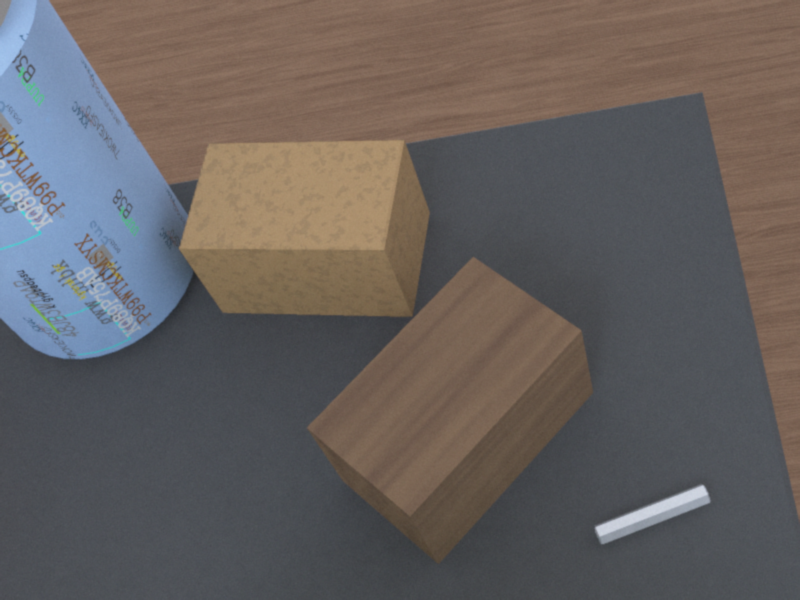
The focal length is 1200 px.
1. distance the block at (455,407) and the box at (308,228)
Use a full sentence.
A string stretched from the block at (455,407) to the box at (308,228) would measure 0.080 m.
2. What is the direct line distance between the spot at (200,9) and the spot at (135,582)? Use a full sentence.
As the crow flies, the spot at (200,9) to the spot at (135,582) is 1.571 m.
3. What's the depth to the block at (455,407)? Use a full sentence.
The range from the camera to the block at (455,407) is 0.337 m.
4. The box at (308,228) — depth? Use a full sentence.
The photo places the box at (308,228) at a depth of 0.377 m.
5. I'm checking: the spot at (549,398) further than 0.2 m from the camera? Answer yes or no.
Yes.
